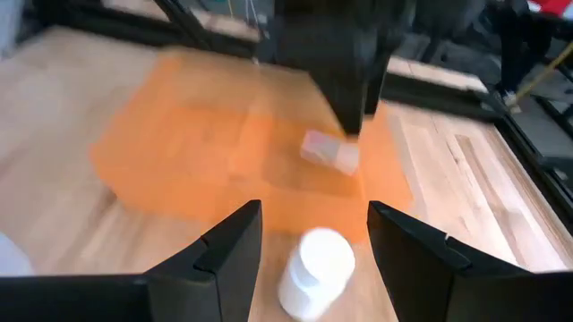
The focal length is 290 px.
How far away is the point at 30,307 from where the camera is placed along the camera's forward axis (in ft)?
0.12

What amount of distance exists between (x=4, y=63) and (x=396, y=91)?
0.54m

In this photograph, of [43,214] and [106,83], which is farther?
[106,83]

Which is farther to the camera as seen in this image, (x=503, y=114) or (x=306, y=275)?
(x=503, y=114)

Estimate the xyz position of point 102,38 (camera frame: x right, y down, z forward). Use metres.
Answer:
(-0.288, -0.190, 0.439)

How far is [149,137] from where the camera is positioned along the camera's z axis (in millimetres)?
311

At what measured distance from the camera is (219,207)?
0.781 ft

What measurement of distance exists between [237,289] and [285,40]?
141mm

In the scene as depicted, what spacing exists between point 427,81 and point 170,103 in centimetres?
42.8

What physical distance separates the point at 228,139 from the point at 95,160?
151mm

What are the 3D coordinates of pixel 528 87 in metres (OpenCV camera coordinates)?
(1.978, -0.622, 2.387)

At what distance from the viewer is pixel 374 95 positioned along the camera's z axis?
0.28 metres

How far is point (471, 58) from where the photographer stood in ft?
9.30

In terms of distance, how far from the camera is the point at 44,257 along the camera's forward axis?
0.21 metres

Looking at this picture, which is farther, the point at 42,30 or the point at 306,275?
the point at 42,30

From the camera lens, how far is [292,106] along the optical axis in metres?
0.38

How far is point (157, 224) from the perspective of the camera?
250 millimetres
